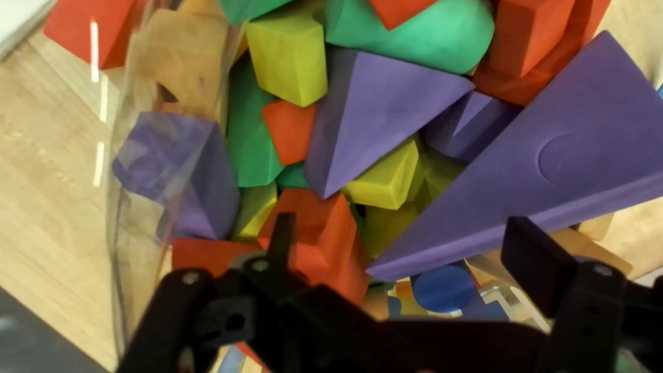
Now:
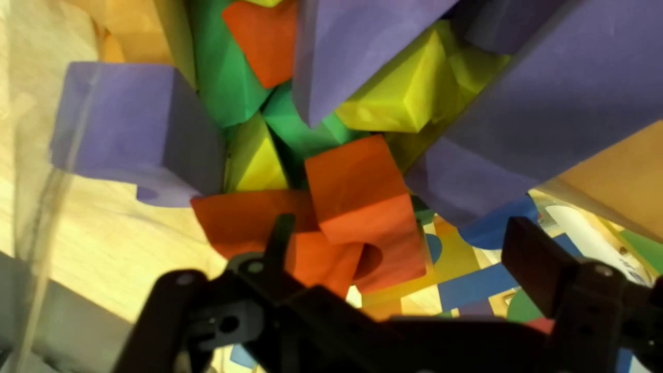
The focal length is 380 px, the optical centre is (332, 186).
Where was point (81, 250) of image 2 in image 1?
[97, 305]
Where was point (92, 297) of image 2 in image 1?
[95, 353]
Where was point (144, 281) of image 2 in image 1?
hidden
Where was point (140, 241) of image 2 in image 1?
hidden
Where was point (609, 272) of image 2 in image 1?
on the gripper
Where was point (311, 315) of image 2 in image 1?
on the gripper
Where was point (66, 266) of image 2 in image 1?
[79, 320]
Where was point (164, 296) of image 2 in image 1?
on the gripper
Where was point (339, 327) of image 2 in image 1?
on the gripper
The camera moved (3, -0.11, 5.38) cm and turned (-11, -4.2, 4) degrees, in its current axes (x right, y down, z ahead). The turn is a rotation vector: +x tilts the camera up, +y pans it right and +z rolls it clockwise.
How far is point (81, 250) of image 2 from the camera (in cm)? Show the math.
Same point in image 1: (97, 305)
Lens distortion: small
Without the rotation = (97, 305) rotated by (11, 4.2, -4) degrees = (148, 239)
Shift in x = 148 - 81 = 67 px
Pixels from centre = 148 - 332 = -184 px
Depth = (focal length * move right - pixels from centre * move ahead) / shift = (380 * 3 - (-184) * 5.38) / 67 = (1140 - (-989.92)) / 67 = 2129.92 / 67 = 31.8 cm
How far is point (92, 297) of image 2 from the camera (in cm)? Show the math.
Same point in image 1: (95, 353)
Lens distortion: small
Without the rotation = (95, 353) rotated by (11, 4.2, -4) degrees = (154, 280)
Shift in x = 154 - 92 = 62 px
Pixels from centre = 154 - 332 = -178 px
Depth = (focal length * move right - pixels from centre * move ahead) / shift = (380 * 3 - (-178) * 5.38) / 62 = (1140 - (-957.64)) / 62 = 2097.64 / 62 = 33.8 cm
